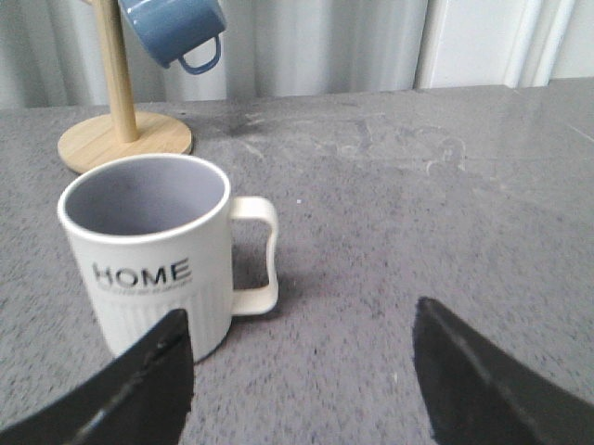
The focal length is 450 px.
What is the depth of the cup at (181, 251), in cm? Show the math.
Actual size ≈ 11.5 cm
Opposite edges: (144, 155), (217, 345)
Size in pixels = √((217 − 144)² + (345 − 155)²) = 204 px
Distance from the camera = focal length × actual size / size in pixels = 450 × 11.5 / 204 = 25.4 cm
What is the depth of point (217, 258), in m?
0.23
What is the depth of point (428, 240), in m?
0.35
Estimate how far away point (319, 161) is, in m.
0.45
